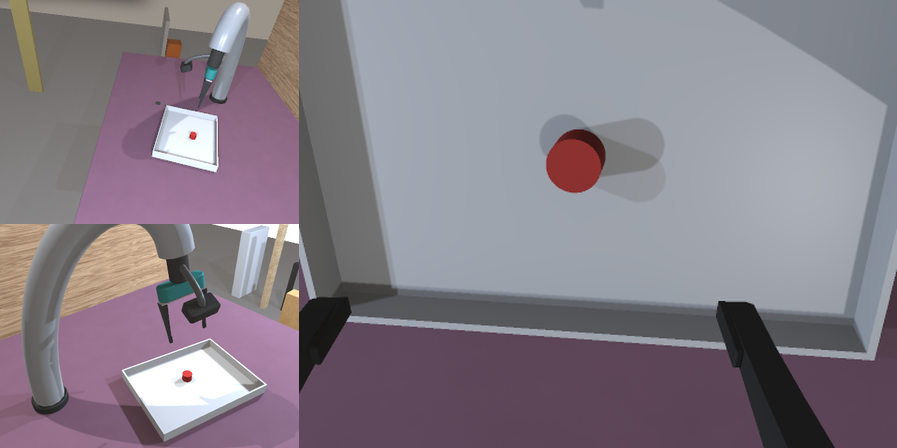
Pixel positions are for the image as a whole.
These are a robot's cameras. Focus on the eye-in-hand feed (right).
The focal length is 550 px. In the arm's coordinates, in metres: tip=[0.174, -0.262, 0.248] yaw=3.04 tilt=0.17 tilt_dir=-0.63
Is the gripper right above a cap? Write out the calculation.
Cap: pixel (576, 161)
Where the gripper would land: (609, 133)
Error right in the picture: about -0.013 m
Error up in the picture: about -0.010 m
Picture right, in the arm's axes = (cos(yaw), sin(yaw)) = (cos(3.04), sin(3.04)) = (-0.995, 0.101)
Picture up, in the arm's axes = (-sin(yaw), cos(yaw)) = (-0.101, -0.995)
Move = error right * picture right + error up * picture up = -0.013 * (-0.995, 0.101) + (-0.010) * (-0.101, -0.995) = (0.014, 0.009) m
Target = tip + move = (0.174, -0.262) + (0.014, 0.009) = (0.188, -0.253) m
Length of the move = sqrt(0.014^2 + 0.009^2) = 0.017 m
Lined up (within 0.02 m)? 0.017 < 0.02, so yes
